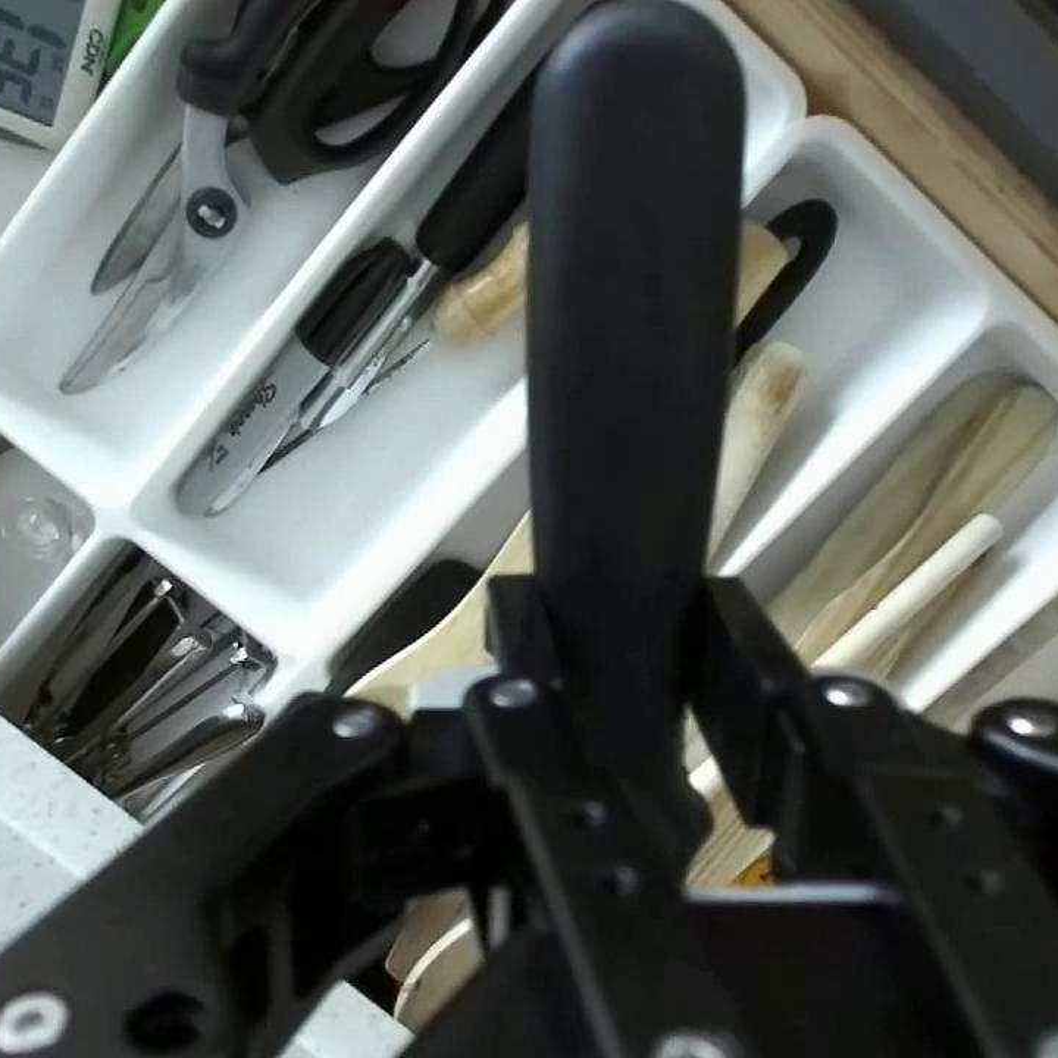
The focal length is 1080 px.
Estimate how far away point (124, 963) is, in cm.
8.6
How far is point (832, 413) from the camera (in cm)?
40.7
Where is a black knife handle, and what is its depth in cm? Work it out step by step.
Pixel: (637, 127)
Opposite edges: (527, 373), (725, 379)
Apparent size = √((725 - 527)² + (379 - 373)²) = 198 px
True size ≈ 2.7 cm
Distance = focal length · true size / apparent size = 1080 · 2.7 / 198 = 14.7 cm
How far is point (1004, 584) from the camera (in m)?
0.412
